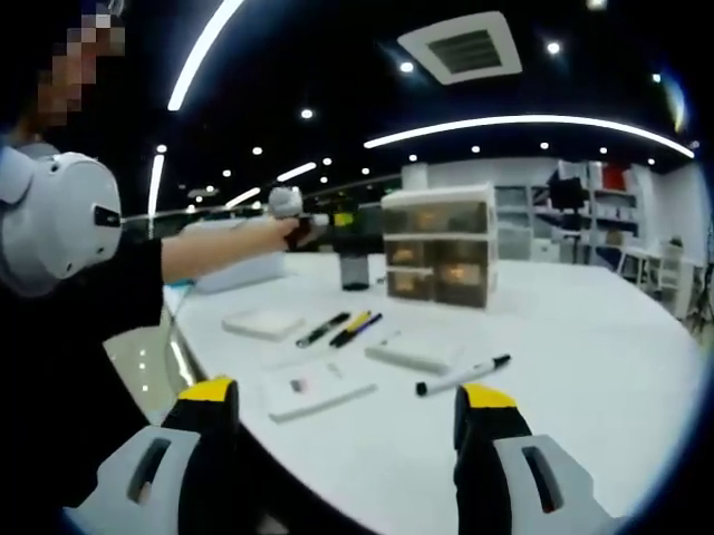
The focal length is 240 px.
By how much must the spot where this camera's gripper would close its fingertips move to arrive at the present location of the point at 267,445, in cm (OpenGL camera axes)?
(-8.0, -8.5, -2.2)

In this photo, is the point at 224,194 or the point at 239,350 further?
the point at 224,194

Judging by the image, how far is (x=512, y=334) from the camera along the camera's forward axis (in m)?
0.288

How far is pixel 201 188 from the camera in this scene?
16.715 ft

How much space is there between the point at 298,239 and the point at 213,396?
47.5 cm

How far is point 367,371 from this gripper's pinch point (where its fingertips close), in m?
0.144

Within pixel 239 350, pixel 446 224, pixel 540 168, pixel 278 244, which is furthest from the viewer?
pixel 540 168

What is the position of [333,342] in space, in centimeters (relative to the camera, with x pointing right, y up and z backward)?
(-2.6, -9.8, -33.3)

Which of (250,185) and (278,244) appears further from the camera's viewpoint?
(250,185)

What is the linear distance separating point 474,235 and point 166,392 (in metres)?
2.146

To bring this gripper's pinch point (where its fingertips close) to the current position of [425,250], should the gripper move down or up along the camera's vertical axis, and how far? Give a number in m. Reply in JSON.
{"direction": "up", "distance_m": 0.104}

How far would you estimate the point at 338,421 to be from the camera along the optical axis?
18.1 centimetres

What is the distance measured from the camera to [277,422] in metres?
0.178

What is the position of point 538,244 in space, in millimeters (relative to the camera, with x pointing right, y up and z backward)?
(1991, 325, -1917)

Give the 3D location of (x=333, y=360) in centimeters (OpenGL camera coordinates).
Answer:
(-2.1, -10.3, -27.1)

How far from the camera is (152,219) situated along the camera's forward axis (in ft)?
14.378

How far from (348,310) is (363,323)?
0.306 feet

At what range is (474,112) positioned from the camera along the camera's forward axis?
273.2 centimetres

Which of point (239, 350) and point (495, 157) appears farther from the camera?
point (495, 157)

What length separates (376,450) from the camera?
14.5 centimetres

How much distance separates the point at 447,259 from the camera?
1.380 ft

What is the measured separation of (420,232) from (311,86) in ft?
10.317

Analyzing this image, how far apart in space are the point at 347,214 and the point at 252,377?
0.399m

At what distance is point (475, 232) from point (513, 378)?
0.264 meters

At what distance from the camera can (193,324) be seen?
16.96 inches

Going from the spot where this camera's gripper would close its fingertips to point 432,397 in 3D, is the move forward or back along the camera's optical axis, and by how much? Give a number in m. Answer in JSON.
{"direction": "forward", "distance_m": 0.073}

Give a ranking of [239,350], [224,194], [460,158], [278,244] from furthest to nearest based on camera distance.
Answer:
[224,194] > [460,158] > [278,244] > [239,350]
